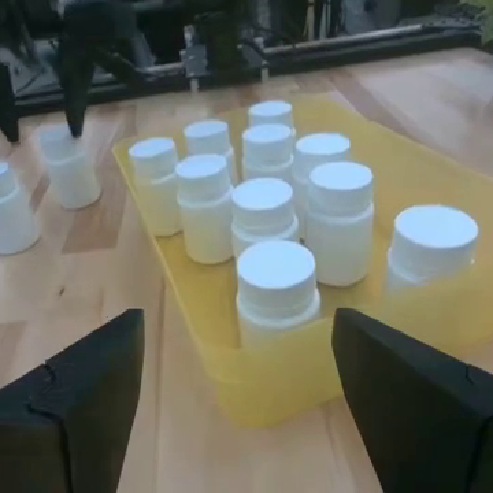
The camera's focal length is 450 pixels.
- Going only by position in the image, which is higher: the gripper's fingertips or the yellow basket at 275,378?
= the gripper's fingertips
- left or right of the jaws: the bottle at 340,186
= right
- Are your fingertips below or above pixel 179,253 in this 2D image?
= below
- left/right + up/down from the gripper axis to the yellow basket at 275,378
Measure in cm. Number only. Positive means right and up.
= (+2.3, -6.5)
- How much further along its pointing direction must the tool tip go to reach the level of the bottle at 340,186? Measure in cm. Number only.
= 14.9
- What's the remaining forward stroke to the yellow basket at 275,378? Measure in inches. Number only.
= 2.6
